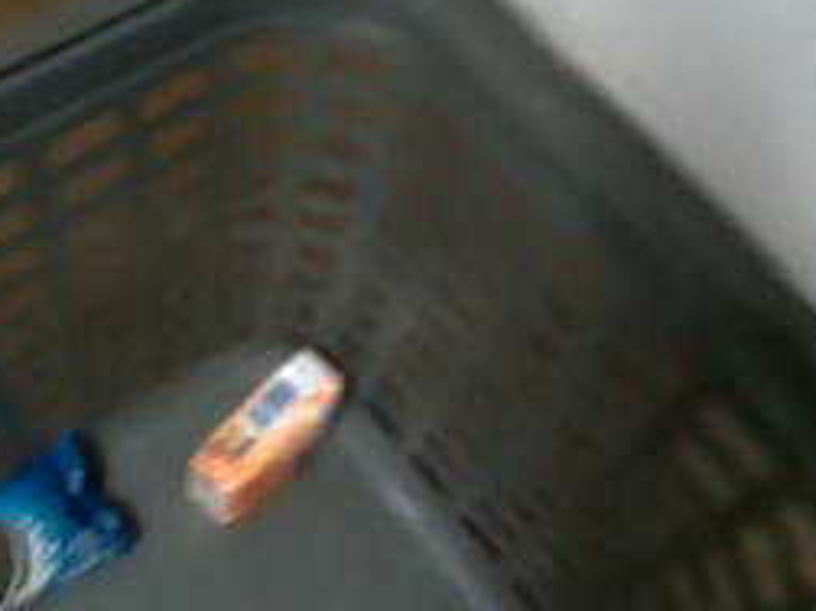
will need to grip the small orange packet near (x=268, y=433), how wide is it 4.2 centimetres.
What is the longest measurement of the small orange packet near (x=268, y=433)? 9.0 centimetres.
what is distance between the small orange packet near (x=268, y=433) and the grey plastic lattice basket near (x=378, y=60) 19.1 centimetres.
Is the small orange packet near (x=268, y=433) or the grey plastic lattice basket near (x=378, y=60) the nearer one? The grey plastic lattice basket.
